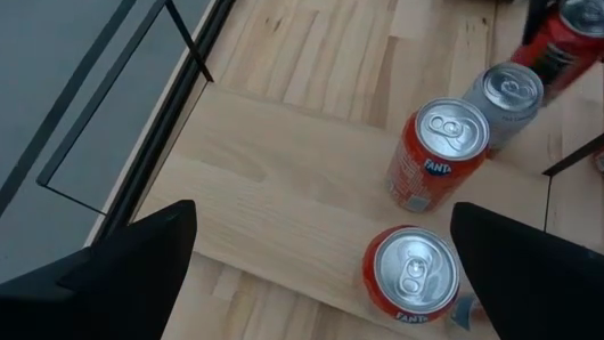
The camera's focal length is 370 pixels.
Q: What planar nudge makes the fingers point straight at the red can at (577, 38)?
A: Right: 23.0 centimeters, up: 4.4 centimeters.
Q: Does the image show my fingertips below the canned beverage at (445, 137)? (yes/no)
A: Yes.
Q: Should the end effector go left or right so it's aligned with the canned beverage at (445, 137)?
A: Right.
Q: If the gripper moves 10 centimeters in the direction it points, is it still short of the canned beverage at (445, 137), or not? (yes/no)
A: Yes.
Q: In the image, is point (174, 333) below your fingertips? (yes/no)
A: Yes.
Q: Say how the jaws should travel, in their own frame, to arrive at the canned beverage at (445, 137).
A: Right: 10.4 centimeters, down: 2.7 centimeters, forward: 17.2 centimeters.
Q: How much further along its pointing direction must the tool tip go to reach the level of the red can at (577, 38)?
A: Approximately 23.0 centimeters.
